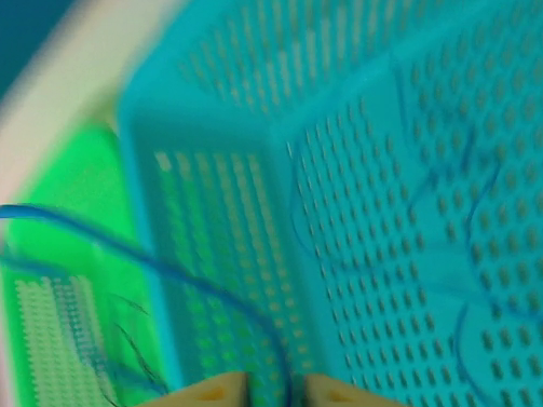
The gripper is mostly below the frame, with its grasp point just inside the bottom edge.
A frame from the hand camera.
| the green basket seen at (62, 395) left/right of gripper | left |
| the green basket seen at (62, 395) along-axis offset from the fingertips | 9.4 in |
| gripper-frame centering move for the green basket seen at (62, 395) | 8.4 in to the left / 10.2 in down |
